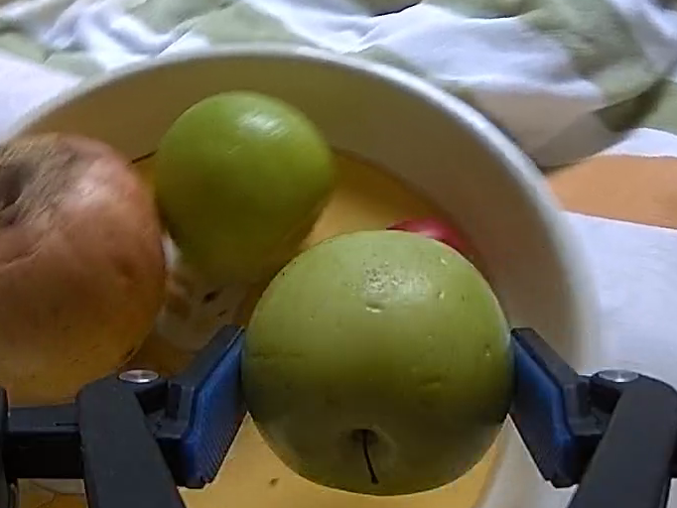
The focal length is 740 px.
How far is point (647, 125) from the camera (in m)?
0.50
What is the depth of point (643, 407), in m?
0.09
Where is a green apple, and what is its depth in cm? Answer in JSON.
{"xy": [375, 364], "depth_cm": 11.1}
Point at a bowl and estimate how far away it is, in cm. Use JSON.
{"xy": [387, 118], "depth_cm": 23.3}
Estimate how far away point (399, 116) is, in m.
0.23
